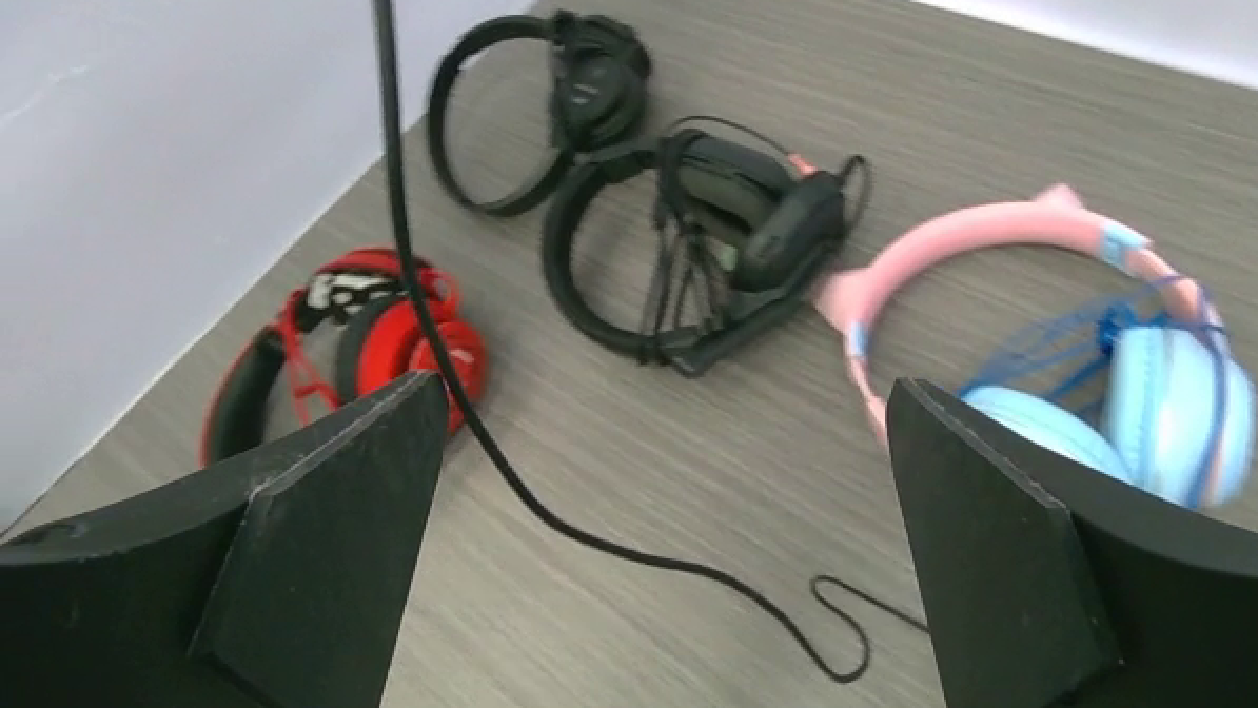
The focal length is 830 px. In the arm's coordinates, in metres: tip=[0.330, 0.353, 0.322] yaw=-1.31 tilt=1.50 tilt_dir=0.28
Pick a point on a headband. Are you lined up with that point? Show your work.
Headband: at (1056, 218)
Spot straight below the gripper: (831, 699)
Offset right in the picture ≈ 0.154 m
Offset up in the picture ≈ 0.236 m
Picture right, in the arm's axes = (cos(yaw), sin(yaw)) = (cos(-1.31), sin(-1.31)) = (0.258, -0.966)
Picture up, in the arm's axes = (-sin(yaw), cos(yaw)) = (0.966, 0.258)
Move = offset right × picture right + offset up × picture up = 0.154 × (0.258, -0.966) + 0.236 × (0.966, 0.258) = (0.268, -0.088) m
Target = tip + move = (0.330, 0.353) + (0.268, -0.088) = (0.598, 0.265) m
Distance to move = √(0.268² + (-0.088)²) = 0.282 m
Lined up (within 0.02 m)? 0.282 ≥ 0.02, so no
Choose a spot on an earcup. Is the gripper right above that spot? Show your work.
Earcup: at (1075, 439)
Spot straight below the gripper: (831, 699)
Offset right in the picture ≈ 0.121 m
Offset up in the picture ≈ 0.084 m
Picture right, in the arm's axes = (cos(yaw), sin(yaw)) = (cos(-1.31), sin(-1.31)) = (0.258, -0.966)
Picture up, in the arm's axes = (-sin(yaw), cos(yaw)) = (0.966, 0.258)
Move = offset right × picture right + offset up × picture up = 0.121 × (0.258, -0.966) + 0.084 × (0.966, 0.258) = (0.112, -0.095) m
Target = tip + move = (0.330, 0.353) + (0.112, -0.095) = (0.442, 0.258) m
Distance to move = √(0.112² + (-0.095)²) = 0.147 m
Lined up (within 0.02 m)? 0.147 ≥ 0.02, so no
